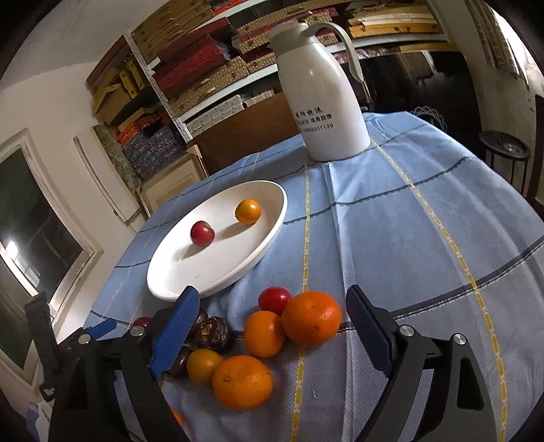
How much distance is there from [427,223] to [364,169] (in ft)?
0.535

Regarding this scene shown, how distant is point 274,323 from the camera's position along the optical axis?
158mm

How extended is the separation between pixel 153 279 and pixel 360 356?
0.969 feet

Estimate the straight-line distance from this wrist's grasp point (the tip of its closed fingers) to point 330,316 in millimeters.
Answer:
47

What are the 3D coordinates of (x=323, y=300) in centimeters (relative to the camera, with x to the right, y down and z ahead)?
(3.7, 5.1, 14.7)

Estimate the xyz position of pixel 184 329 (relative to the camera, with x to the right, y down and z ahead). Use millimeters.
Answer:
(-44, 48, 89)

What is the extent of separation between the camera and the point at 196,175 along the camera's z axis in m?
1.245

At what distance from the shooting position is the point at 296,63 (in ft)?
0.937

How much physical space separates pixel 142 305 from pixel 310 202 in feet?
1.117

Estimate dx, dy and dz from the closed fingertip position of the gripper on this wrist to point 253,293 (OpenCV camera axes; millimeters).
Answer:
(-24, 33, 98)

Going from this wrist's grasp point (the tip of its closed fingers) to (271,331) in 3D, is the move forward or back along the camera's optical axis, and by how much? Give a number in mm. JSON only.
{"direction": "forward", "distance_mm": 24}

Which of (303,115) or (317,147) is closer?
(303,115)

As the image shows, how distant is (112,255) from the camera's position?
44.98 inches

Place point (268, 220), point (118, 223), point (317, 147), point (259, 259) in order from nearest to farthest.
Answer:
point (259, 259) < point (268, 220) < point (317, 147) < point (118, 223)

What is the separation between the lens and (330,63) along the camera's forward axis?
27.5 cm

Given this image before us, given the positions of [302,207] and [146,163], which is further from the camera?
[146,163]

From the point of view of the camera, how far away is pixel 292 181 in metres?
0.392

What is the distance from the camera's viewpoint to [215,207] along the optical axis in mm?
409

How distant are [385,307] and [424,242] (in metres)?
0.080

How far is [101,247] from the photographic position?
1074 millimetres

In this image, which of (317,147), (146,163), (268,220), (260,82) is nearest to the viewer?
(268,220)

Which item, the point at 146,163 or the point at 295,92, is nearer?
the point at 295,92

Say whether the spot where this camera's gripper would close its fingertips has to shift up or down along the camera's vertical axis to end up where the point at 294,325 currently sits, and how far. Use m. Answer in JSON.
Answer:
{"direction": "down", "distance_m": 0.031}

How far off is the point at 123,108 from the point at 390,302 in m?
1.835

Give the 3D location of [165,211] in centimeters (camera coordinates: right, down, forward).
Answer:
(-37.6, -6.9, 65.6)

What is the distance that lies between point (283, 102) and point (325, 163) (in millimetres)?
860

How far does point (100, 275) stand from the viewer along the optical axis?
101.7 cm
